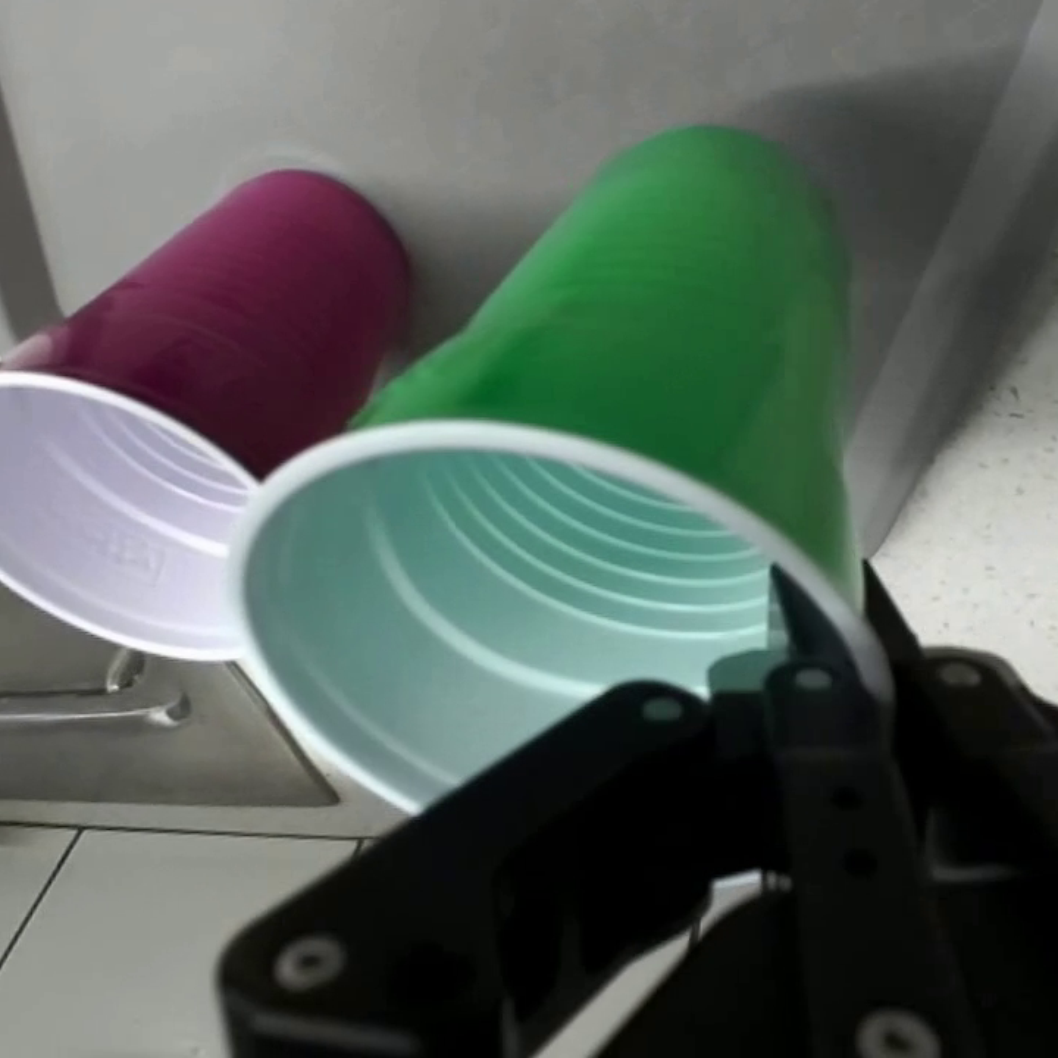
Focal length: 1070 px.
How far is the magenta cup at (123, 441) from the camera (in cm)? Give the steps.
Actual size ≈ 12.9 cm
Edges: (41, 605), (258, 176)
Size in pixels = √((258 − 41)² + (605 − 176)²) = 481 px
Depth = focal length × actual size ÷ size in pixels = 1070 × 12.9 ÷ 481 = 28.7 cm
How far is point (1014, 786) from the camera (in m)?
0.098
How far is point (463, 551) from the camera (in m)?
0.199
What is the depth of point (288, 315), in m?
0.261
